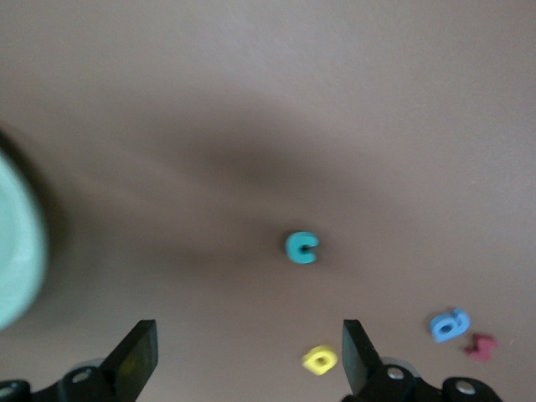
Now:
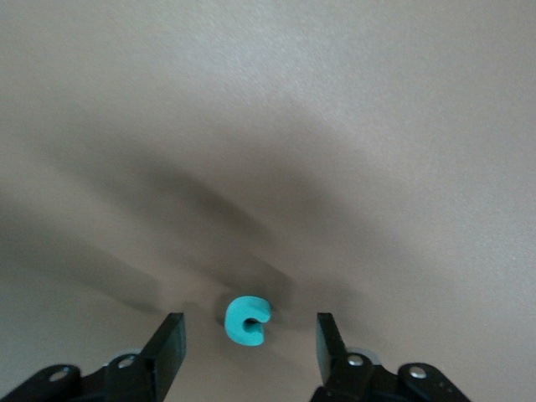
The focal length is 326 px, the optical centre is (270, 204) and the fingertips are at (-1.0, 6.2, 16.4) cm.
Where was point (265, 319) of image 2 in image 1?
[314, 244]
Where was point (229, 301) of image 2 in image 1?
[287, 236]
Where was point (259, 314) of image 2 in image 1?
[310, 242]
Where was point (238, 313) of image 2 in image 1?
[294, 243]
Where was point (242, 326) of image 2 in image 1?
[299, 250]
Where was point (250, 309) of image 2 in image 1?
[302, 239]
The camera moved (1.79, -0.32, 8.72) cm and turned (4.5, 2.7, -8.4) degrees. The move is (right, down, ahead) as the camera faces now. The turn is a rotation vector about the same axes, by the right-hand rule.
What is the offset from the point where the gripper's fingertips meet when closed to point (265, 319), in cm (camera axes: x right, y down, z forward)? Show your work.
In image 1: (314, 244)
Lens distortion: small
With the camera's turn undone = (314, 244) rotated by (-4.5, -2.7, 8.4) degrees = (291, 275)
Parallax in y = 275 - 319 = -44 px
Pixels from centre = 275 - 204 = 71 px
Depth = (focal length · move down - pixels from centre · move ahead) / parallax = (326 · (-0.32) - 71 · 8.72) / (-44) = (-104.32 - 619.12) / (-44) = -723.44 / (-44) = 16.4 cm
Right of the camera = (x - centre x) · depth / focal length = (265 - 270) · 16.4 / 326 = -0.3 cm
Down from the camera = (y - centre y) · depth / focal length = (319 - 204) · 16.4 / 326 = 5.8 cm
From the fingertips = (right, down, depth) - fingertips = (-0.3, 5.8, 16.4) - (-1.0, 6.2, 16.4) = (0.7, -0.4, 0.0) cm
Between the fingers? yes
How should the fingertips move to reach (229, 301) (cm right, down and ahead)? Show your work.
In image 1: (287, 236)
Lens distortion: small
With the camera's turn undone = (287, 236) rotated by (-4.5, -2.7, 8.4) degrees = (265, 263)
Parallax in y = 263 - 301 = -38 px
Pixels from centre = 263 - 204 = 59 px
Depth = (focal length · move down - pixels from centre · move ahead) / parallax = (326 · (-0.32) - 59 · 8.72) / (-38) = (-104.32 - 514.48) / (-38) = -618.8 / (-38) = 16.3 cm
Right of the camera = (x - centre x) · depth / focal length = (229 - 270) · 16.3 / 326 = -2.1 cm
Down from the camera = (y - centre y) · depth / focal length = (301 - 204) · 16.3 / 326 = 4.9 cm
From the fingertips = (right, down, depth) - fingertips = (-2.1, 4.9, 16.3) - (-1.0, 6.2, 16.4) = (-1.1, -1.3, -0.1) cm
Between the fingers? maybe
